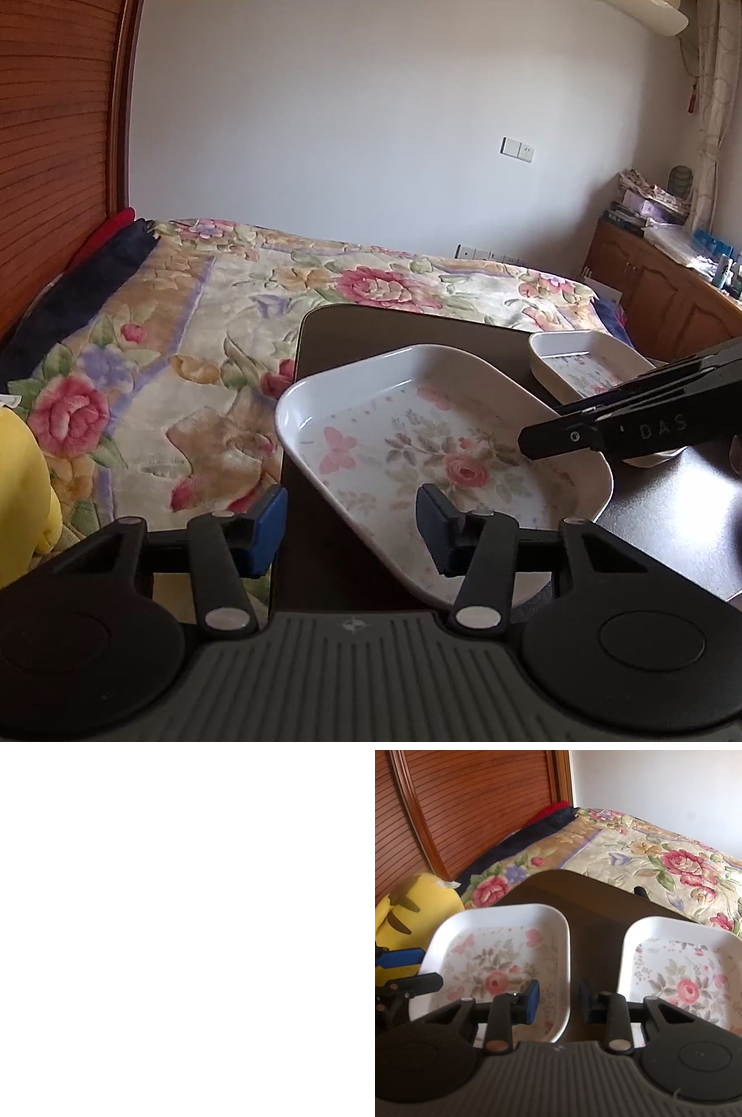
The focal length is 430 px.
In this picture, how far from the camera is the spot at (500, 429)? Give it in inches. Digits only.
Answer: 9.4
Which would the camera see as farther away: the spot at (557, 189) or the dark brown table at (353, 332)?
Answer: spot at (557, 189)
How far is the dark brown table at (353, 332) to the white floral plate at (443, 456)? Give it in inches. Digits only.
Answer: 5.2
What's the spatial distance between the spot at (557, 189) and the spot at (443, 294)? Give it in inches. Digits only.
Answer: 51.9
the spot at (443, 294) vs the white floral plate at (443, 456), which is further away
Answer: spot at (443, 294)
